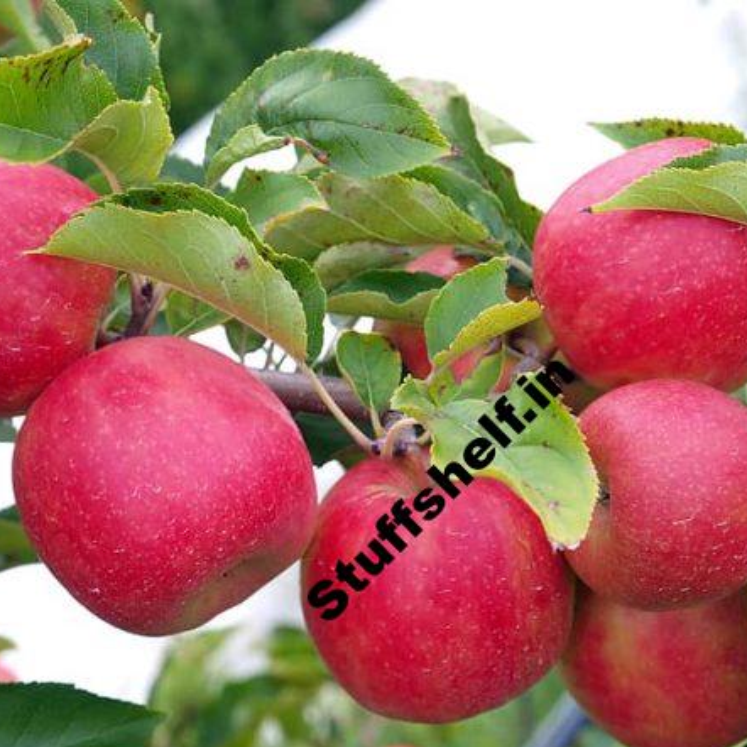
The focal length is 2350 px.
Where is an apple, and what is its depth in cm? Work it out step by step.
Pixel: (163, 484)
Edges: (27, 413), (298, 555)
Apparent span = √((298 − 27)² + (555 − 413)²) = 306 px
True span ≈ 8.0 cm
Depth = focal length × true span ÷ apparent span = 2350 × 8.0 ÷ 306 = 61.4 cm
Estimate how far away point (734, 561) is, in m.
0.628
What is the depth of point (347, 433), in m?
0.708
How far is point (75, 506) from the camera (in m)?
0.613
